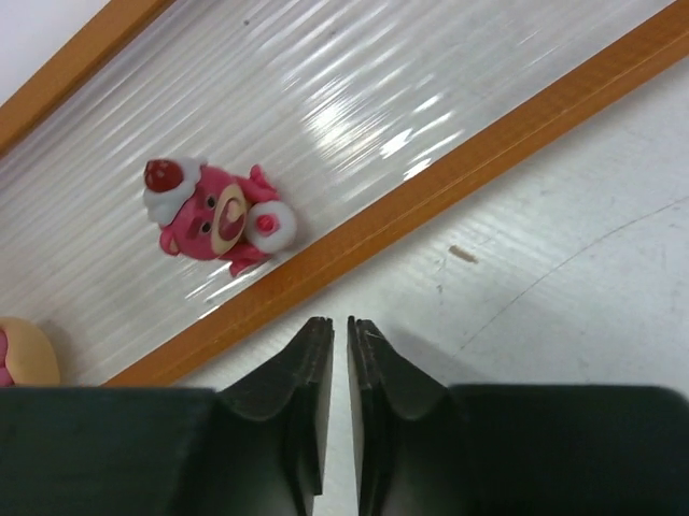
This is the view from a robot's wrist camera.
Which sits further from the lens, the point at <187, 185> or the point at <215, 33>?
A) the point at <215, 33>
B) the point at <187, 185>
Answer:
A
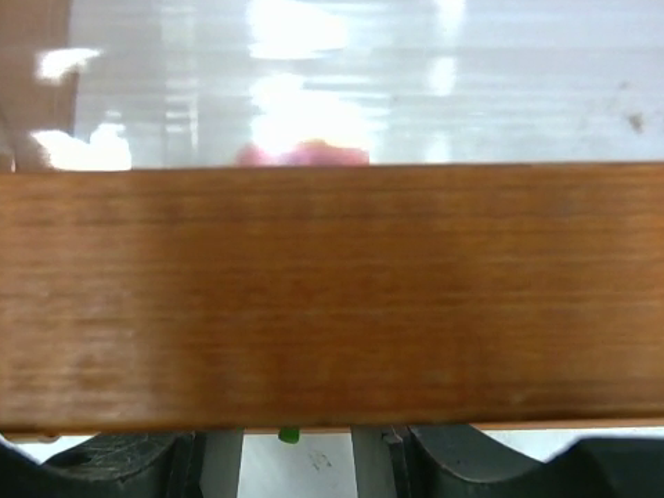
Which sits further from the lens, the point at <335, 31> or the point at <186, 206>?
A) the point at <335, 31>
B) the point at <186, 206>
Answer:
A
